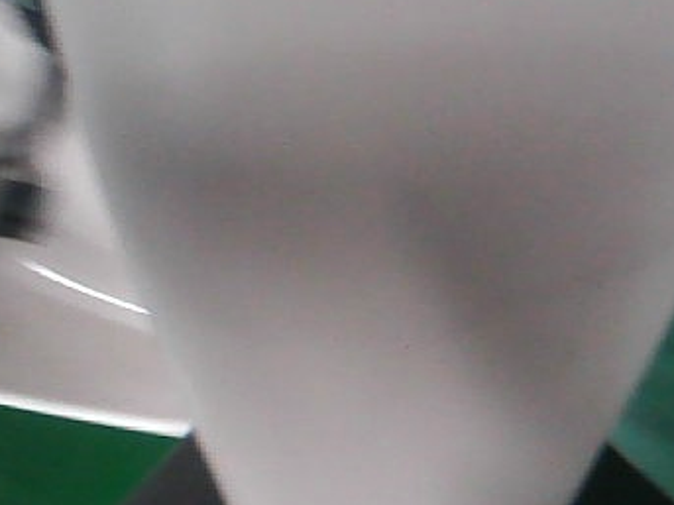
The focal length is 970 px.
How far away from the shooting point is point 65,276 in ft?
0.82

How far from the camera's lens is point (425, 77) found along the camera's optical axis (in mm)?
69

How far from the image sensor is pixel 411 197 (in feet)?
0.23

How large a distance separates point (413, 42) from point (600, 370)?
0.095 feet

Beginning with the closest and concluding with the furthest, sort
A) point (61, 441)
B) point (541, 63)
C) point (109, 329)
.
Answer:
point (541, 63), point (109, 329), point (61, 441)

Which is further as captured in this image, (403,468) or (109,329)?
(109,329)

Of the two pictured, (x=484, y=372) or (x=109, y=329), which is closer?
(x=484, y=372)

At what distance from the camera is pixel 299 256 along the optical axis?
0.07 meters

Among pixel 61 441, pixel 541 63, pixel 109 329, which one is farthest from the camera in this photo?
pixel 61 441

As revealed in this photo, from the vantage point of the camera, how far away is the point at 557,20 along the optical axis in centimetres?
6.9

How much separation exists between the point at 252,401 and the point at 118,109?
0.03 m

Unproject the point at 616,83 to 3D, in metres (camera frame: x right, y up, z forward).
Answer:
(0.022, 0.013, 0.075)

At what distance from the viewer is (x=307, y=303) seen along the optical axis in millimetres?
71

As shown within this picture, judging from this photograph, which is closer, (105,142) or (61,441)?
(105,142)

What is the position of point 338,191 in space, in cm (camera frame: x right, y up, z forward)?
(0.0, 0.4, 7.0)

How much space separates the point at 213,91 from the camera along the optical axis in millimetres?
73

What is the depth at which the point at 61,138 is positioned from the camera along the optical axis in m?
0.25

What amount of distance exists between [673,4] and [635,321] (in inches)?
1.06

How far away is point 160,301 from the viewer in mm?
78

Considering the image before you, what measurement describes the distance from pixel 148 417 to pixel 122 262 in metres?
0.05

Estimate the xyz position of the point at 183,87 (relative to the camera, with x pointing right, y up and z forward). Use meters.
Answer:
(-0.012, 0.013, 0.075)

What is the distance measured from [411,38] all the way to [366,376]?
0.97 inches

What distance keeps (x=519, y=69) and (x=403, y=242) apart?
0.01 m
